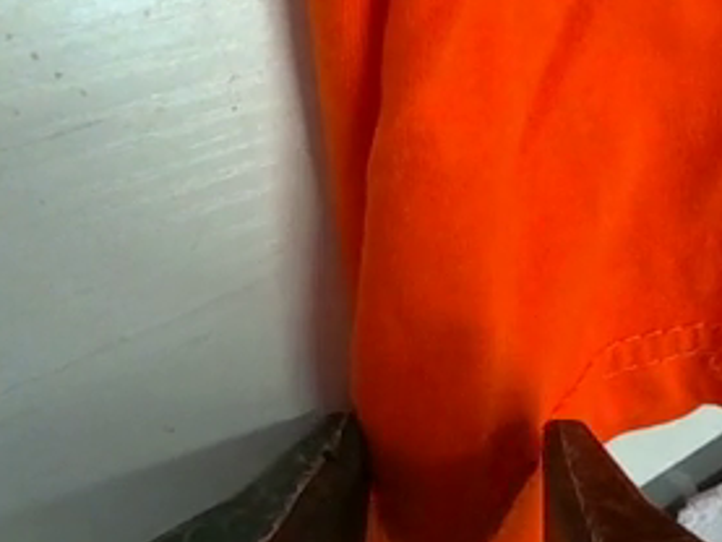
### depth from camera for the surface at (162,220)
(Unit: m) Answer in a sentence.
The distance from the camera to the surface at (162,220) is 0.120 meters.

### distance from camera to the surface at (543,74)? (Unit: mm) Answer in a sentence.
In camera coordinates, the surface at (543,74) has a depth of 132 millimeters.

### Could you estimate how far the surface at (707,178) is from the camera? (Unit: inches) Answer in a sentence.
The surface at (707,178) appears at a camera distance of 6.1 inches.

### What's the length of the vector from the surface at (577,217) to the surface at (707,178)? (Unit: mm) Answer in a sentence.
The real-world distance between the surface at (577,217) and the surface at (707,178) is approximately 25 millimeters.

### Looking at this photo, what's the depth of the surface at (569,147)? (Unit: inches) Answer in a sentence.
In camera coordinates, the surface at (569,147) has a depth of 5.5 inches.

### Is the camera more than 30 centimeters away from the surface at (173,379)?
No.

